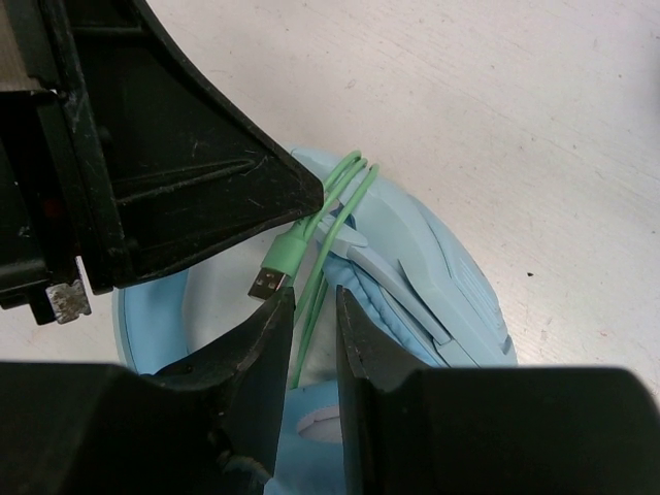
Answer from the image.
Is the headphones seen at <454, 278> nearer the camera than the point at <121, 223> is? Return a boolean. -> false
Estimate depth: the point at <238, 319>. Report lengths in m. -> 0.255
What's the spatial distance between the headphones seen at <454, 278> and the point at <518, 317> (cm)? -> 9.7
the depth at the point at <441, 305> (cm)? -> 15.9
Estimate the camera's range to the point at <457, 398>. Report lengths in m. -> 0.040
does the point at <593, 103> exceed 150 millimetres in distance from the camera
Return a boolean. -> true
